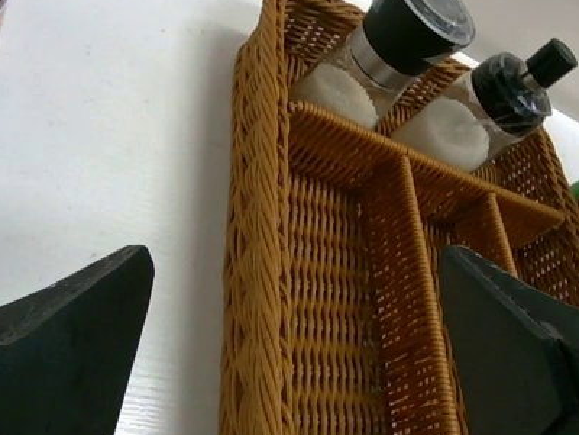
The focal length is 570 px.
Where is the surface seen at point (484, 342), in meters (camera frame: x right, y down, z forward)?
(0.038, 0.025, 0.110)

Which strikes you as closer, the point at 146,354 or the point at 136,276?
the point at 136,276

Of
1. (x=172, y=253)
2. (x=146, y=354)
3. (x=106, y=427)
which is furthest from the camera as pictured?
(x=172, y=253)

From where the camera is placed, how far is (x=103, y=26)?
36.1 centimetres

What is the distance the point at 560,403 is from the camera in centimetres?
7.5

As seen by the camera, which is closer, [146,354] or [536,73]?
[146,354]

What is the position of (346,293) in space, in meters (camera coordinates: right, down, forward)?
(0.036, 0.047, 0.350)

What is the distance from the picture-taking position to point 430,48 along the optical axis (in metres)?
0.312

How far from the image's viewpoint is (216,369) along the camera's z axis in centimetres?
29.1

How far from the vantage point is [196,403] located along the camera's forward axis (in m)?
0.277

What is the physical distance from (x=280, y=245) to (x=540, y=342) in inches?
7.78

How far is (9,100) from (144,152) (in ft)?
0.245

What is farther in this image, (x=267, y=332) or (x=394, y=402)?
(x=394, y=402)

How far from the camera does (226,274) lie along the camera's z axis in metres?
0.316

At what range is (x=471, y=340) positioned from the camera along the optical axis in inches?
4.66

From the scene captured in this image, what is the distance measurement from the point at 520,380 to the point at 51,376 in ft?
0.257

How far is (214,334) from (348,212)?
0.441 feet

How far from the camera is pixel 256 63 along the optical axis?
0.354m

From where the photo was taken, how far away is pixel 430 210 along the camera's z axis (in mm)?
420

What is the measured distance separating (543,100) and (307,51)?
177 mm

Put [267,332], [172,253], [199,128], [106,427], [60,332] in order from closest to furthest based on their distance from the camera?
[60,332] < [106,427] < [267,332] < [172,253] < [199,128]

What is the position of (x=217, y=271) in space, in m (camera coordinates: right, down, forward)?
(-0.040, 0.030, 0.319)

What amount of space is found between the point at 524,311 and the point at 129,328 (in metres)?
0.089
